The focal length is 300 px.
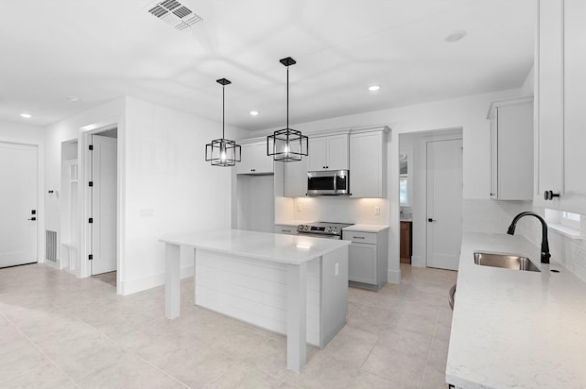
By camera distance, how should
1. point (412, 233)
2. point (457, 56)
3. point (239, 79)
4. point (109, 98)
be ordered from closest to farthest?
point (457, 56) < point (239, 79) < point (109, 98) < point (412, 233)

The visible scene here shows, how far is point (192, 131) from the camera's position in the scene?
4966 mm

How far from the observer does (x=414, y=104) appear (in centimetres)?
436

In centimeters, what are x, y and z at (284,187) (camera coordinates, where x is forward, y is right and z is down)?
(534, -15, -13)

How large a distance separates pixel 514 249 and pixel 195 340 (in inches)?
120

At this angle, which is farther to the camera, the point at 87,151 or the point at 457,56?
the point at 87,151

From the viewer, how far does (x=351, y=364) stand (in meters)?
2.38

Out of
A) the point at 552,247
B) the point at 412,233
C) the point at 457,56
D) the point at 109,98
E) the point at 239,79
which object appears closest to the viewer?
the point at 552,247

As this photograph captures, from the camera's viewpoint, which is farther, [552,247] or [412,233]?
[412,233]

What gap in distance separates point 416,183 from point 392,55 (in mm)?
3348

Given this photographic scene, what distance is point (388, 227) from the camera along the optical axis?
4.61 m

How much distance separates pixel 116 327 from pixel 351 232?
3085mm

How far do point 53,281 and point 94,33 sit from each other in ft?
13.2

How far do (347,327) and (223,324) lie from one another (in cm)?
130

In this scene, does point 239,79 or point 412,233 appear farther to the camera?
point 412,233

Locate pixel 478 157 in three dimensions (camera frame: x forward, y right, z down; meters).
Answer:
(4.00, 2.50, -0.50)

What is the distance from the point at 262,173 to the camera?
5.49m

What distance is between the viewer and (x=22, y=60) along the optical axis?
9.74ft

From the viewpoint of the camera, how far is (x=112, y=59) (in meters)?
2.91

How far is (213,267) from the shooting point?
3422 millimetres

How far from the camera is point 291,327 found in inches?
93.1

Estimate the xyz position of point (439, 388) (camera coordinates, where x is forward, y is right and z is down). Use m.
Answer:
(2.09, 1.03, 1.37)

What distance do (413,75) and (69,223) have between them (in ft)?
19.9
